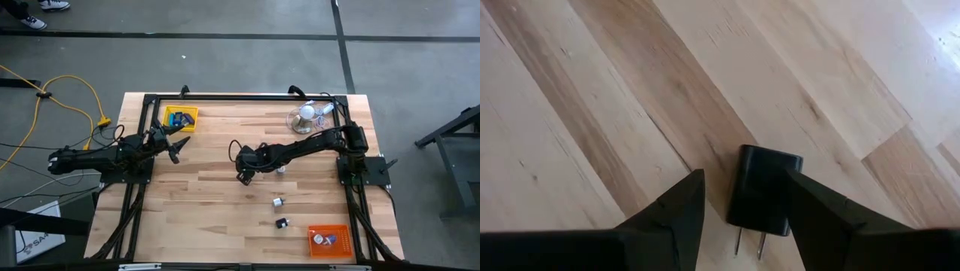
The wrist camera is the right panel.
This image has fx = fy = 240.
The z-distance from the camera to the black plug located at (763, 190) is 5 in.
